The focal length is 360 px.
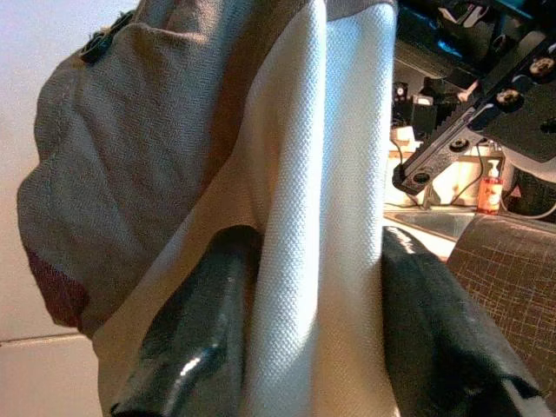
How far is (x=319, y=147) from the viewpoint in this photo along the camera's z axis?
78 mm

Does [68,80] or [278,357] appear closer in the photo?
[278,357]

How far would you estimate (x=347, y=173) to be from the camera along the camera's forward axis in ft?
0.266

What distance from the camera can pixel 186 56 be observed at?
10.2cm

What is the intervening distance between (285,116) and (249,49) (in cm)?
3.0

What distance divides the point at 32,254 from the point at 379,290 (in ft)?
0.372

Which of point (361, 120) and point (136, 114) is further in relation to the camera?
point (136, 114)

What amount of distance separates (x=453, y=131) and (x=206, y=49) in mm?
84

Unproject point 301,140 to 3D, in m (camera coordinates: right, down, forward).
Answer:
(0.004, -0.015, 0.077)

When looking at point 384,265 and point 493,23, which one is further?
point 493,23

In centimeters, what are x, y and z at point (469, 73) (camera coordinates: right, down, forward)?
(5.7, -4.1, 10.6)

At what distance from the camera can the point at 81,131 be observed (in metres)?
0.113

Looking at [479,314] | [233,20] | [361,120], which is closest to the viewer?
[479,314]

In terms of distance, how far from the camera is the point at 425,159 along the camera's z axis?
0.417 feet

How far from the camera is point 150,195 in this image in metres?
0.110

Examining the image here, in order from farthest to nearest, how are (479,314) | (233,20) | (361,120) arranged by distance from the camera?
(233,20) > (361,120) > (479,314)

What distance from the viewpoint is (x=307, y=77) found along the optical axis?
0.079m

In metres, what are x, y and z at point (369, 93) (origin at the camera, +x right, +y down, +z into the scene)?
(0.021, -0.027, 0.083)

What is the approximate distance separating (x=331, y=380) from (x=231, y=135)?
0.071 m

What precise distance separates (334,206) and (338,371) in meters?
0.036

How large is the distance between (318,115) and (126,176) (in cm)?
6.6

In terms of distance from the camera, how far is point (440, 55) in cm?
10.8

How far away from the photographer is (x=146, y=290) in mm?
116
